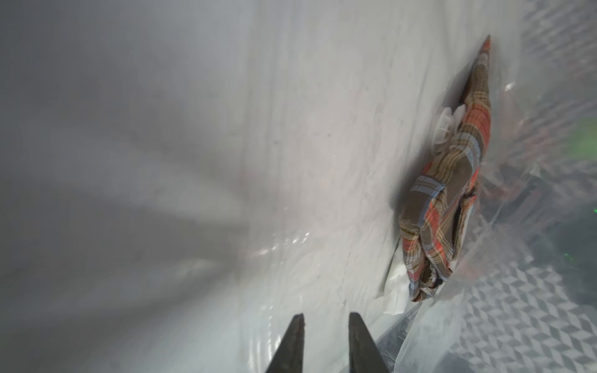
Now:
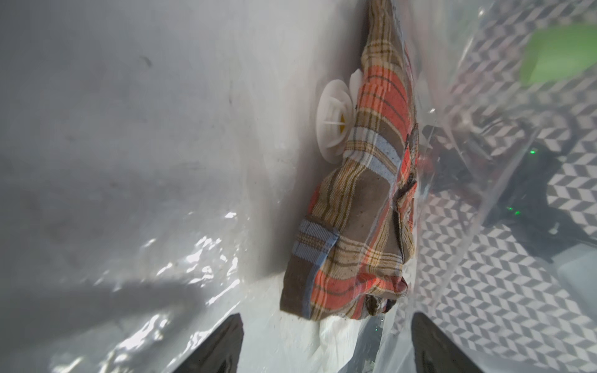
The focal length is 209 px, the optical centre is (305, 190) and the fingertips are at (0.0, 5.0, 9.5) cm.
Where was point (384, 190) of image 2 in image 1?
[468, 176]
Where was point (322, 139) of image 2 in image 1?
[434, 138]
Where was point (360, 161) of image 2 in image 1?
[463, 149]
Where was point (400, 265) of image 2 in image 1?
[450, 258]
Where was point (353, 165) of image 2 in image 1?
[458, 151]
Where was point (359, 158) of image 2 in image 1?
[462, 148]
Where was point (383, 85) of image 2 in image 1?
[481, 114]
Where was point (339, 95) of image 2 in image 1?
[450, 116]
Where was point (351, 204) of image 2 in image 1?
[453, 172]
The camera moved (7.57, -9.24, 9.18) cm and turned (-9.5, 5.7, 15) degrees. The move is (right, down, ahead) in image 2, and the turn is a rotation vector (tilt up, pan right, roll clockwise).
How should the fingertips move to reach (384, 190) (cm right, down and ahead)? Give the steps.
Match in image 1: (468, 176)
Lens distortion: small
Without the rotation = (468, 176) rotated by (9.5, -5.7, -15) degrees = (430, 105)
Disparity in y = 105 − 190 = -85 px
Pixels from centre = 105 − 190 = -85 px
Depth = (focal length × move down − pixels from centre × move ahead) / disparity = (209 × (-9.24) − (-85) × 9.18) / (-85) = (-1931.16 − (-780.3)) / (-85) = -1150.86 / (-85) = 13.5 cm
Right of the camera = (x − centre x) × depth / focal length = (384 − 305) × 13.5 / 209 = 5.1 cm
Down from the camera = (y − centre y) × depth / focal length = (190 − 190) × 13.5 / 209 = 0.0 cm
Offset = (right, down, depth) − fingertips = (5.1, 0.0, 13.5) − (0.0, 5.0, 9.5) = (5.1, -5.0, 4.0) cm
Would the fingertips close on that exact spot? no
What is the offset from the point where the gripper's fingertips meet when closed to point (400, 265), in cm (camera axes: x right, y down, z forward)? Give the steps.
Match in image 1: (450, 258)
Lens distortion: small
Without the rotation = (450, 258) rotated by (9.5, -5.7, -15) degrees = (425, 185)
Disparity in y = 185 − 265 = -80 px
Pixels from centre = 185 − 190 = -5 px
Depth = (focal length × move down − pixels from centre × move ahead) / disparity = (209 × (-9.24) − (-5) × 9.18) / (-80) = (-1931.16 − (-45.9)) / (-80) = -1885.26 / (-80) = 23.6 cm
Right of the camera ≈ 10.7 cm
Down from the camera ≈ 7.9 cm
Offset = (right, down, depth) − fingertips = (10.7, 7.9, 23.6) − (0.0, 5.0, 9.5) = (10.7, 2.9, 14.1) cm
Would the fingertips close on that exact spot? no
